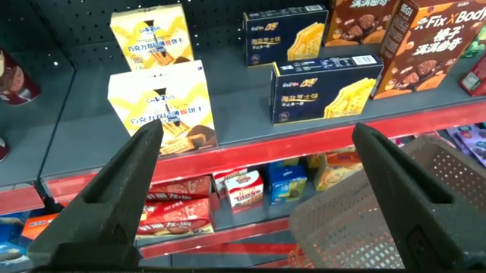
Question: What's the distance from my viewpoint to the dark blue box located at (323, 87)? Tell me briefly.
Answer: It's about 375 millimeters away.

Question: So how far away from us is the yellow box located at (149, 29) in this picture? Tell me briefly.
Answer: Somewhere near 397 millimeters.

Question: The dark blue box located at (323, 87), length end to end? Tell me briefly.
Answer: That's around 163 millimeters.

Question: Calculate the distance from the dark blue box located at (323, 87) to the cream wafer box located at (161, 93). Tell me briefly.
Answer: 233 millimeters or so.

